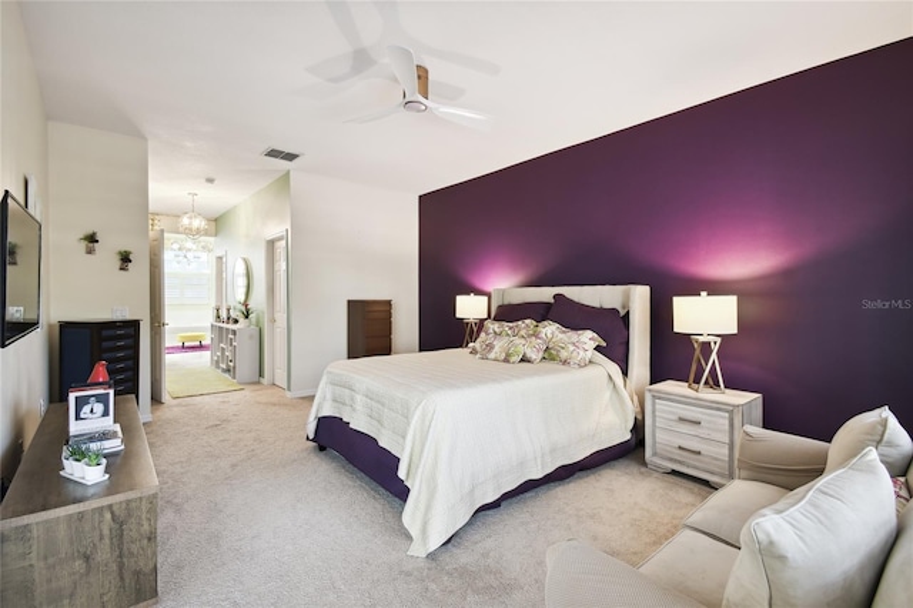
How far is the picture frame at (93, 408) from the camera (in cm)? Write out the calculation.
Opposite edges: (91, 387), (91, 432)
True span ≈ 21.9 cm
Span in pixels = 432 − 387 = 45 px
Focal length ≈ 420 px
Depth = focal length × true span / span in pixels = 420 × 21.9 / 45 = 204.4 cm
